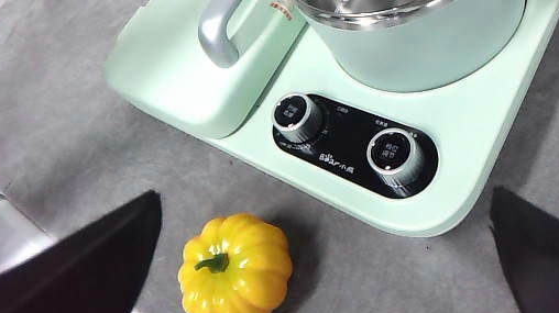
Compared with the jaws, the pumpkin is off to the left.
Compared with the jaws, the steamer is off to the right.
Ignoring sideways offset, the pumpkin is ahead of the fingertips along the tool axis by 17 centimeters.
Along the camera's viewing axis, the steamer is 30 centimeters out.
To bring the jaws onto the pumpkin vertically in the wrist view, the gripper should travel 17 centimeters down.
